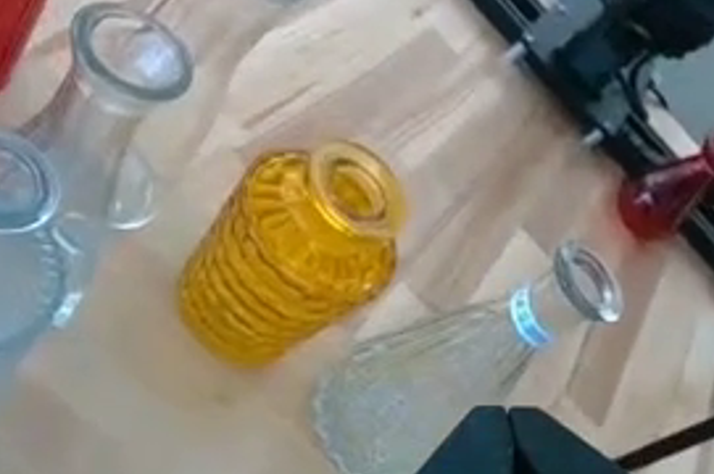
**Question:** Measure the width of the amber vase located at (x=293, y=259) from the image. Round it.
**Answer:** About 6 cm across.

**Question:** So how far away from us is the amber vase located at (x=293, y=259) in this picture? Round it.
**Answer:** 32 cm or so.

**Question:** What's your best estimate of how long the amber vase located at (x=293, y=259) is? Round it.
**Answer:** around 11 cm

